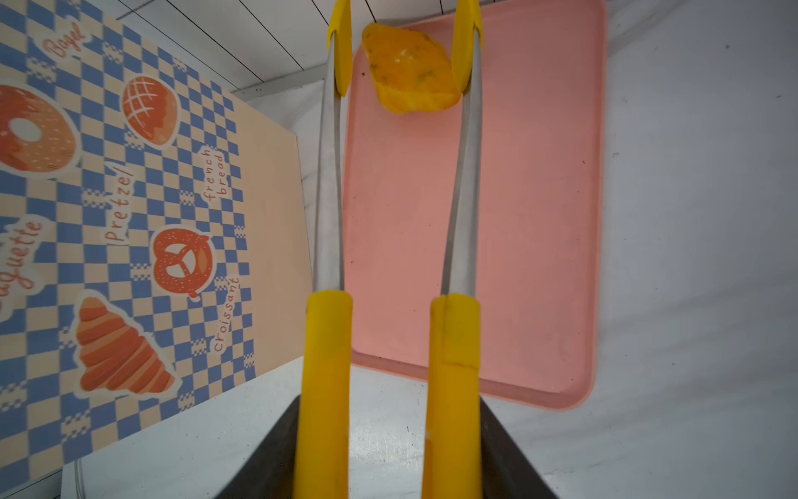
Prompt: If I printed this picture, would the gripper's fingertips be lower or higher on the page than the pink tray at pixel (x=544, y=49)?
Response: lower

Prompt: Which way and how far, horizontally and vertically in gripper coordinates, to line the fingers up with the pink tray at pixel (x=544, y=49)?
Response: 0.156 m right, 0.131 m up

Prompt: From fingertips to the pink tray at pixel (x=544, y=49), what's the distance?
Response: 0.343 m

